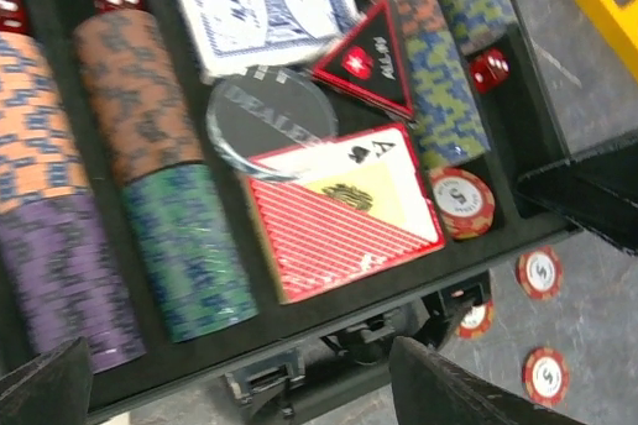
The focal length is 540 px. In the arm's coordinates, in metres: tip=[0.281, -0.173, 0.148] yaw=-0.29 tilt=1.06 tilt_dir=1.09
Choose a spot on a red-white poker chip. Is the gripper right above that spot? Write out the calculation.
Red-white poker chip: at (466, 203)
Spot straight below the gripper: (181, 356)
Error right in the image ≈ 0.156 m
Error up in the image ≈ 0.081 m
Image right, in the arm's axes = (cos(yaw), sin(yaw)) = (cos(-0.29), sin(-0.29)) = (0.958, -0.286)
Image up, in the arm's axes = (-sin(yaw), cos(yaw)) = (0.286, 0.958)
Move = error right × image right + error up × image up = 0.156 × (0.958, -0.286) + 0.081 × (0.286, 0.958) = (0.173, 0.033) m
Target = tip + move = (0.281, -0.173) + (0.173, 0.033) = (0.454, -0.140) m
Distance to move = √(0.173² + 0.033²) = 0.176 m
Lined up (within 0.02 m)? 0.176 ≥ 0.02, so no
